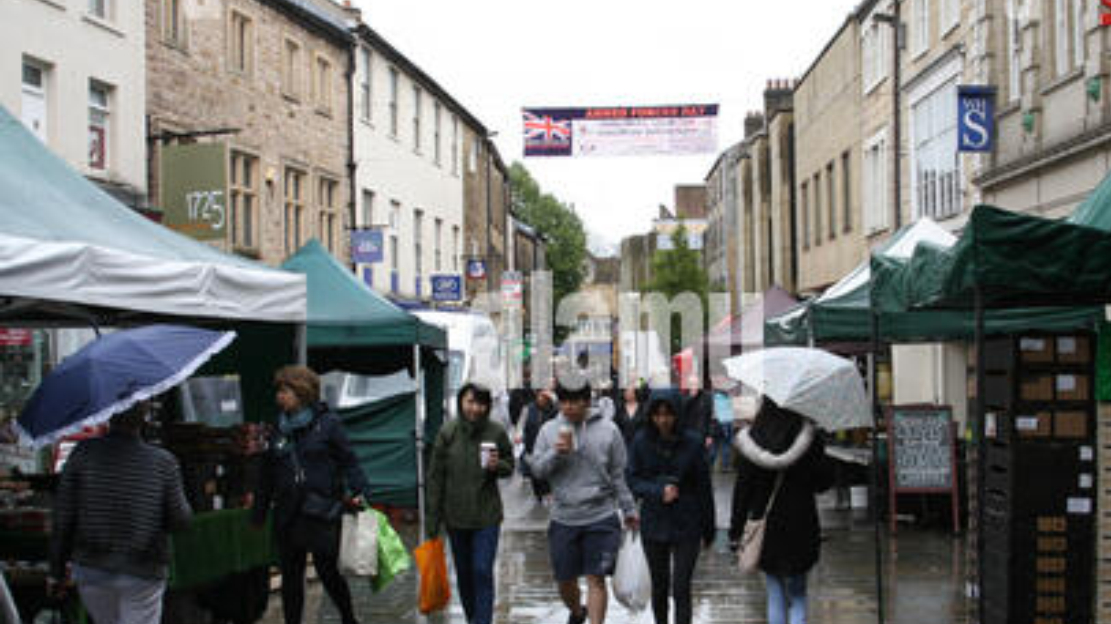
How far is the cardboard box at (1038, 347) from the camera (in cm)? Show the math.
Edge pixels: (1019, 348), (1053, 348)
Actual size ~ 18.0 cm
Size in the image = 1053 - 1019 = 34 px
Focal length ~ 1300 px
Depth = focal length * actual size / size in the image = 1300 * 18.0 / 34 = 688.2 cm
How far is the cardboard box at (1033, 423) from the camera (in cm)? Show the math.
Edge pixels: (1014, 423), (1052, 423)
Actual size ~ 20.3 cm
Size in the image = 1052 - 1014 = 38 px
Depth = focal length * actual size / size in the image = 1300 * 20.3 / 38 = 694.5 cm
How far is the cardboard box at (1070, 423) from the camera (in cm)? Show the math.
Edge pixels: (1053, 424), (1088, 424)
Actual size ~ 18.7 cm
Size in the image = 1088 - 1053 = 35 px
Depth = focal length * actual size / size in the image = 1300 * 18.7 / 35 = 694.6 cm
